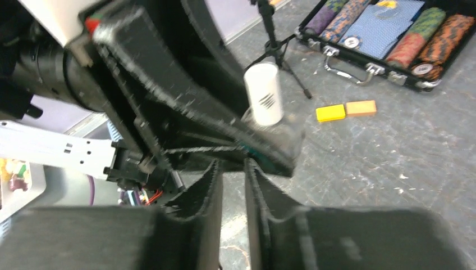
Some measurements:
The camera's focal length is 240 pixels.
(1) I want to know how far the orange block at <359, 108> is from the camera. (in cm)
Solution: 46.2 cm
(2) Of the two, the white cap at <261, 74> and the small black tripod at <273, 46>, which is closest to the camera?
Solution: the white cap
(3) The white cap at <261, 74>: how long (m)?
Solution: 0.033 m
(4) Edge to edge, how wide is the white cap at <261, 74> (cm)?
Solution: 1.6 cm
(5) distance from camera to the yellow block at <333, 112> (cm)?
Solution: 47.4 cm
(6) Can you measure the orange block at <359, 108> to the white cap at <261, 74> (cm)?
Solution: 41.2 cm
